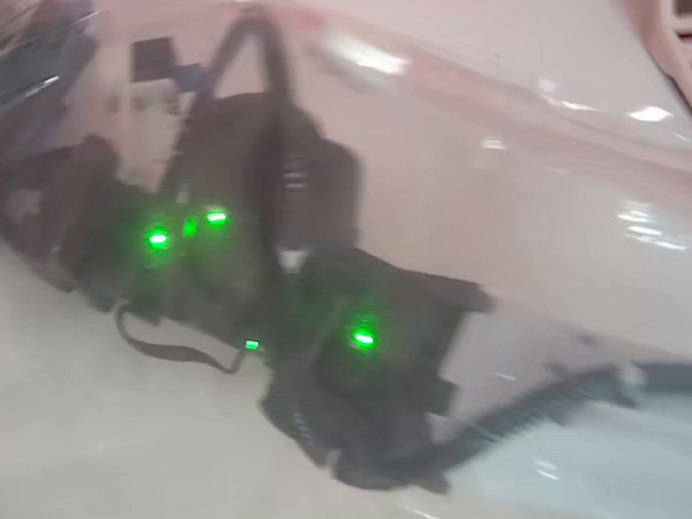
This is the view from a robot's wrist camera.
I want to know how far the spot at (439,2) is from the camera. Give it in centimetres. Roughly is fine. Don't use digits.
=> sixty-four centimetres
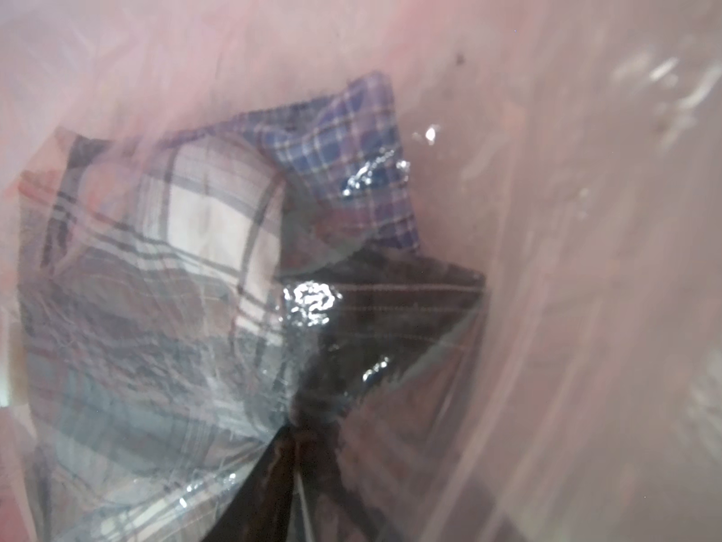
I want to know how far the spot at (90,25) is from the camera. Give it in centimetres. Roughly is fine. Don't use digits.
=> sixteen centimetres
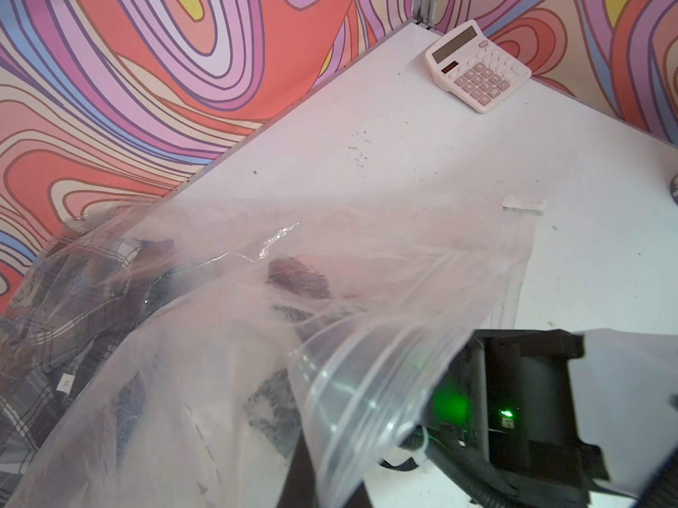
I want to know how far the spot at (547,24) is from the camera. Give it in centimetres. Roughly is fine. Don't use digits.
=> fifty-four centimetres
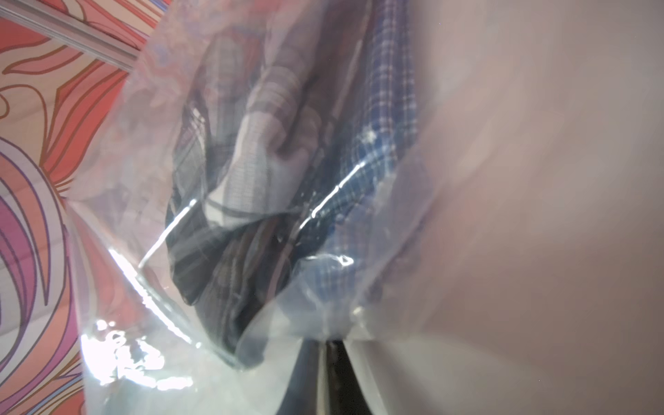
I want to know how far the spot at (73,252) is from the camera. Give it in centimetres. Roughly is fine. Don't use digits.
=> thirty-six centimetres
